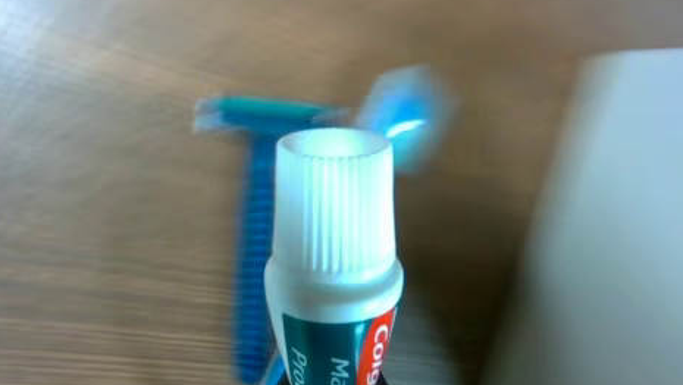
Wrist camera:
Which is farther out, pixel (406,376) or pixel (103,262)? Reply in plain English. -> Between pixel (406,376) and pixel (103,262), the one lying at greater depth is pixel (406,376).
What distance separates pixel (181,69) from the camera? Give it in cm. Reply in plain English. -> Measured from the camera, pixel (181,69) is 16.1 cm away.
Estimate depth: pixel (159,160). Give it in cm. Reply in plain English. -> The distance from the camera to pixel (159,160) comes out to 16.6 cm.
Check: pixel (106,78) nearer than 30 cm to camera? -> Yes
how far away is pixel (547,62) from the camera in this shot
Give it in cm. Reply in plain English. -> From where the picture was taken, pixel (547,62) is about 19.5 cm away.
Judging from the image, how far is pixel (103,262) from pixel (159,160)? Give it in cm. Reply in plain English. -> Measured in 3D, the distance from pixel (103,262) to pixel (159,160) is 4.2 cm.
